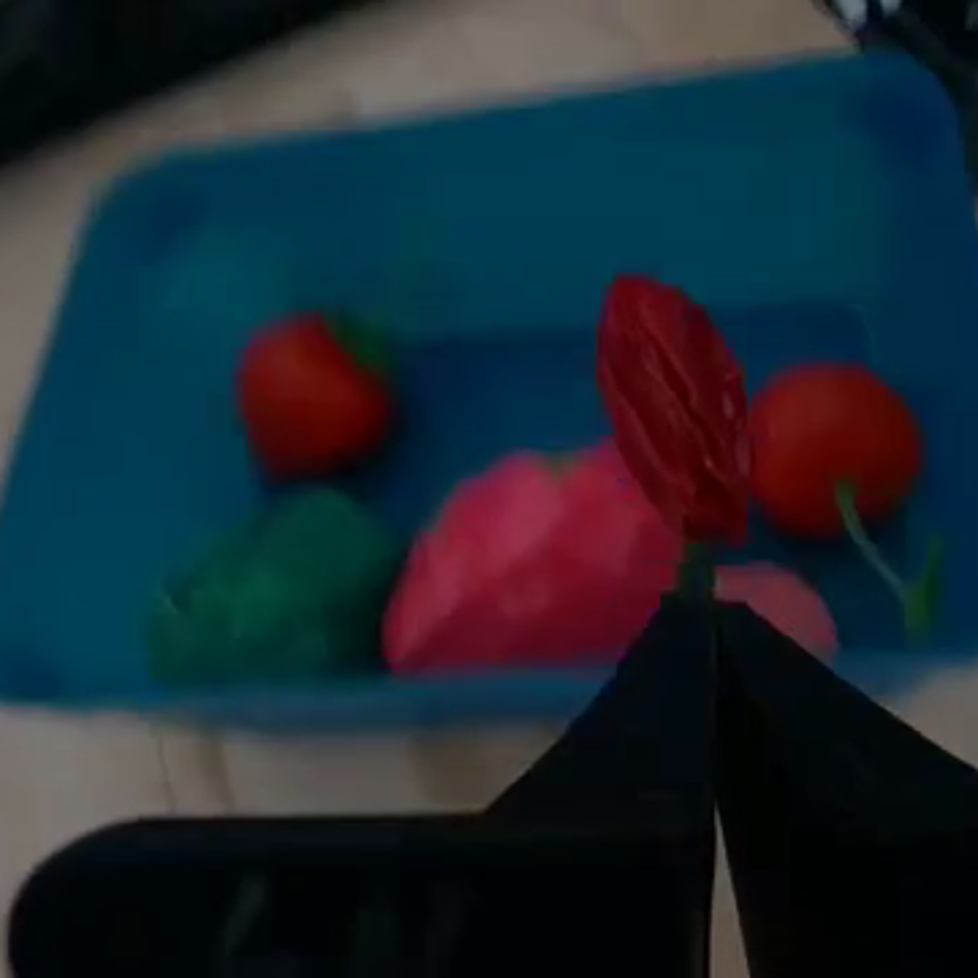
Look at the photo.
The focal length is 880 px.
Check whether the width of the red strawberry is under 6 cm.
Answer: yes
what depth is the red tomato at
Answer in a sentence.
Answer: The distance from the camera to the red tomato is 19.3 cm.
How far is the red strawberry at x=313, y=400 away from the red tomato at x=835, y=446? Answer in a sentence.
Answer: The Euclidean distance from the red strawberry to the red tomato measures 12.3 cm.
